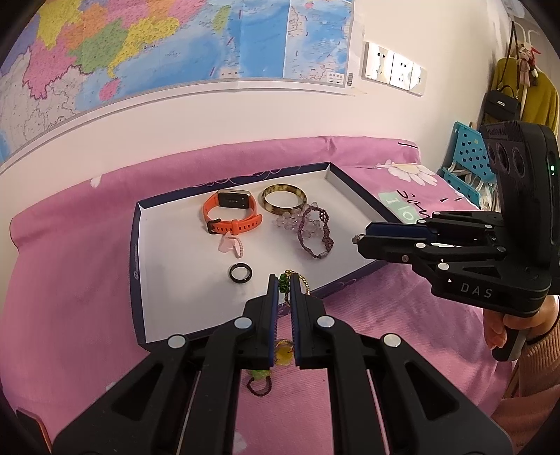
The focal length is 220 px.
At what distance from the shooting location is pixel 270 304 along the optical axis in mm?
89

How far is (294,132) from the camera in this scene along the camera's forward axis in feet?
1.240

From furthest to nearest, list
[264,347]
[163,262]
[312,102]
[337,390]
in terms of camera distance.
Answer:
[312,102]
[163,262]
[264,347]
[337,390]

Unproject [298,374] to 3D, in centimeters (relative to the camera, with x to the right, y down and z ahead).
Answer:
(1.3, 11.6, 14.1)

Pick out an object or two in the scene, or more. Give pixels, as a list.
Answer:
- green bead [284,282]
- pink cloth [70,280]

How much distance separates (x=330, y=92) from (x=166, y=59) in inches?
11.72

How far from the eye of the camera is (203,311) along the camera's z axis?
0.570 feet

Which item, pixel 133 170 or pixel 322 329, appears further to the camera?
pixel 133 170

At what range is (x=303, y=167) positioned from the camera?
0.325 m

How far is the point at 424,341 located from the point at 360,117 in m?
0.441

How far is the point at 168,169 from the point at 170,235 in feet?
0.423

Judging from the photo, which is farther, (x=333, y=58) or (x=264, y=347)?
(x=333, y=58)

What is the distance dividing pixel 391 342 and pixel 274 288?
60 mm

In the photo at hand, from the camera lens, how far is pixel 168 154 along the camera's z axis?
0.304 m

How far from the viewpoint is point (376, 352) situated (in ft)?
0.205

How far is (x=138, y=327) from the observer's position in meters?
0.126

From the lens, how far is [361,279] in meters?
0.215

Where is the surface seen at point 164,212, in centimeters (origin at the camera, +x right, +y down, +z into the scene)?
(-15.5, -1.9, 25.6)
